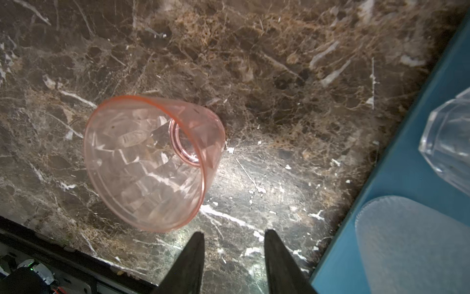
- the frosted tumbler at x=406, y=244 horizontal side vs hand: right
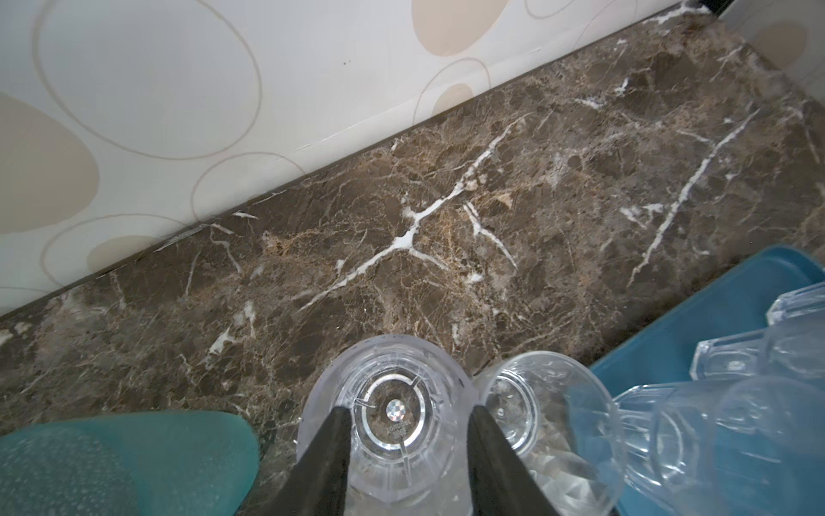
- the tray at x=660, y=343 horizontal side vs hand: right
